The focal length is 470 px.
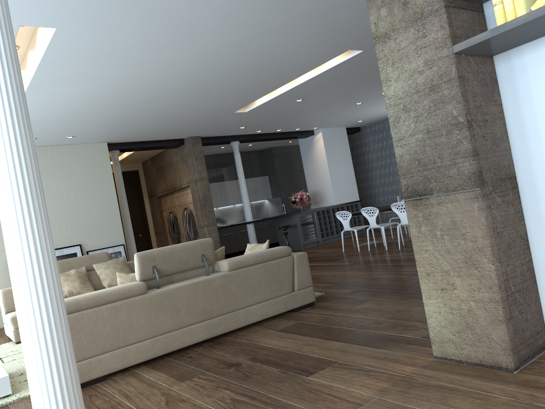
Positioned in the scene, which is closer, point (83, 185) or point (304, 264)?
point (304, 264)

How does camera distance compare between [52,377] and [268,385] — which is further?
[268,385]

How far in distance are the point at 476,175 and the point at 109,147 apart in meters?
8.27

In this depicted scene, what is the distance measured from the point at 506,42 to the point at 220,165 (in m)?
11.5

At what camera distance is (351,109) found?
419 inches

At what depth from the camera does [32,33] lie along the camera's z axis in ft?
15.7

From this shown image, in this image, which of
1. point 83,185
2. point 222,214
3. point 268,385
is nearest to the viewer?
point 268,385

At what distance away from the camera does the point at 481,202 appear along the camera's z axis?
2.53 m

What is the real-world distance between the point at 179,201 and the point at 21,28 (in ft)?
22.7

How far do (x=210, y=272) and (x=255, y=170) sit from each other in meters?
9.84

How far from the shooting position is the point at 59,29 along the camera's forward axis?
4136 millimetres

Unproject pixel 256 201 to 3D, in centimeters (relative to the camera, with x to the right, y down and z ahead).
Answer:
(-49, -10, 1426)

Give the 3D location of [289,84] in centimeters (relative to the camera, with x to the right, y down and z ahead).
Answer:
(27, -197, 774)

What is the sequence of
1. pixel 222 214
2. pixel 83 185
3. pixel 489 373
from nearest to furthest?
pixel 489 373
pixel 83 185
pixel 222 214

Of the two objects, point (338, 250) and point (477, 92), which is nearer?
point (477, 92)

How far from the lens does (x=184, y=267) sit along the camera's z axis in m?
4.47

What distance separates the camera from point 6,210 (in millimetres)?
1831

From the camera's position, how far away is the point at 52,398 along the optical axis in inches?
71.5

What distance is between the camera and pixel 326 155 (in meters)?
12.5

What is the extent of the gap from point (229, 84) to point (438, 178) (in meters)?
4.67

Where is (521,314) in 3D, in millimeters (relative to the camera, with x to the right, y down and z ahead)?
(1384, 610, 2620)

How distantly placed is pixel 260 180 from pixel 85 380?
435 inches

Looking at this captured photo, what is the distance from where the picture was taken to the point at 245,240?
13.4 metres
